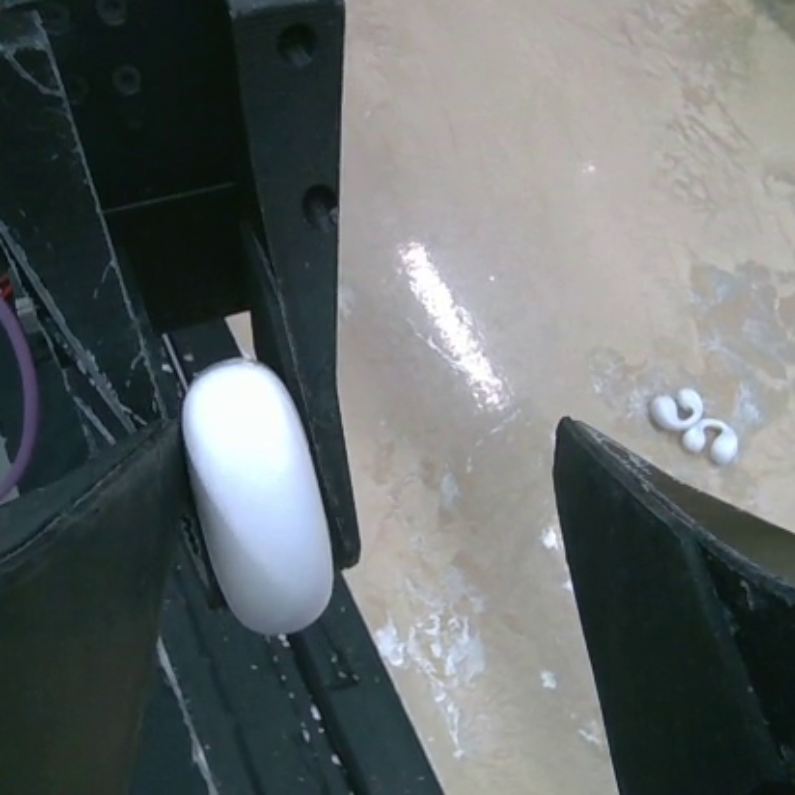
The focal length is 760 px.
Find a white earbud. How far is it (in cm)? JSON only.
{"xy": [678, 413], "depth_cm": 41.5}
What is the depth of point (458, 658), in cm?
38.9
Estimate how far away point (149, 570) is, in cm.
12.1
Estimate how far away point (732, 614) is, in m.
0.07
